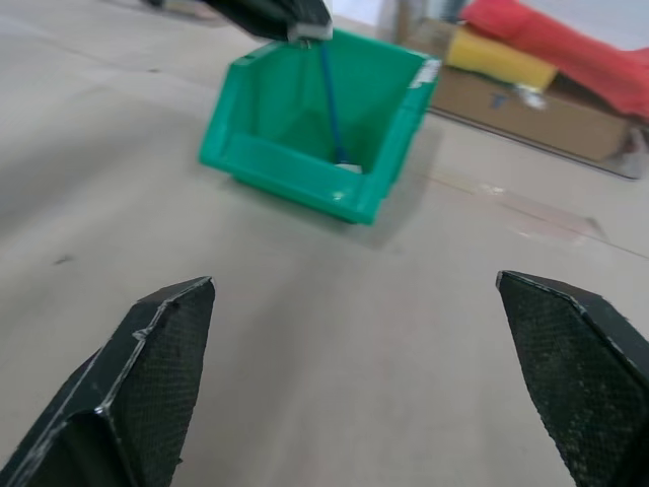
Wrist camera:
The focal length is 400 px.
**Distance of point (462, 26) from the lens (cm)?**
That's 39.6 cm.

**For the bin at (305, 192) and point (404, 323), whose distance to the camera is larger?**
The bin at (305, 192) lies farther out.

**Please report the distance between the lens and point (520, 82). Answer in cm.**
Depth: 39.2 cm.

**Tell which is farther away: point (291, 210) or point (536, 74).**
Point (536, 74), by depth.

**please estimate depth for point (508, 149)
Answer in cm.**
That's 40.5 cm.

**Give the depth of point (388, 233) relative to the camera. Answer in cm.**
Looks like 26.7 cm.

